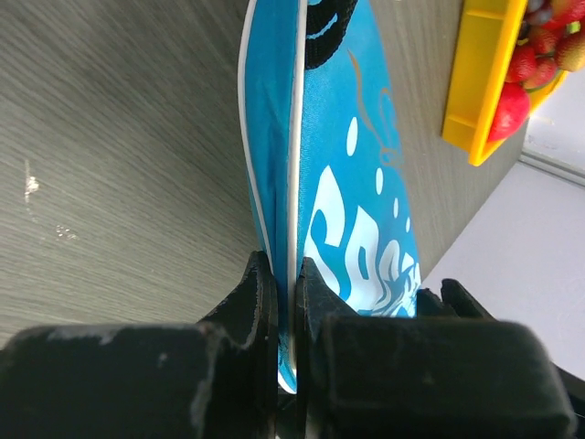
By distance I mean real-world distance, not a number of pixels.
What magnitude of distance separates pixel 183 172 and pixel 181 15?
93 mm

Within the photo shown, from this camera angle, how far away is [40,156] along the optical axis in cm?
17.8

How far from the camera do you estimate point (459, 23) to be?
37.9 centimetres

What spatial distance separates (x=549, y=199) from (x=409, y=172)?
1.878ft

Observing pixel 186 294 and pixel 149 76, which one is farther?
pixel 186 294

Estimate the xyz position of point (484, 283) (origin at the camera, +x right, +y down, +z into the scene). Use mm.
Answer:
(437, 142, 813)

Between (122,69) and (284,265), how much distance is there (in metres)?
0.140

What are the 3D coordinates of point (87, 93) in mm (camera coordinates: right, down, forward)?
(-104, -64, 178)

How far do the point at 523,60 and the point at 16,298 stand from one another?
509mm

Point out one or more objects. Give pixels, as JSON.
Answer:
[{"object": "bag", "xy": [356, 183]}]

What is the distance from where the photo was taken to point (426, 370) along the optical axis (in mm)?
39

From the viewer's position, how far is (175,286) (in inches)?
11.42

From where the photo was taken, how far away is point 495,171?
2.574ft

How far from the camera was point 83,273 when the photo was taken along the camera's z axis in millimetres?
228

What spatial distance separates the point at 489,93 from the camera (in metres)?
0.385

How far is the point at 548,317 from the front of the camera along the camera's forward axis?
2.439 ft

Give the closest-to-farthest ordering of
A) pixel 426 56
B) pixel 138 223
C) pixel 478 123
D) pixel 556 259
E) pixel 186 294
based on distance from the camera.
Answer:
1. pixel 138 223
2. pixel 186 294
3. pixel 426 56
4. pixel 478 123
5. pixel 556 259

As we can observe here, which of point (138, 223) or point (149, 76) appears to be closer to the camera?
point (149, 76)
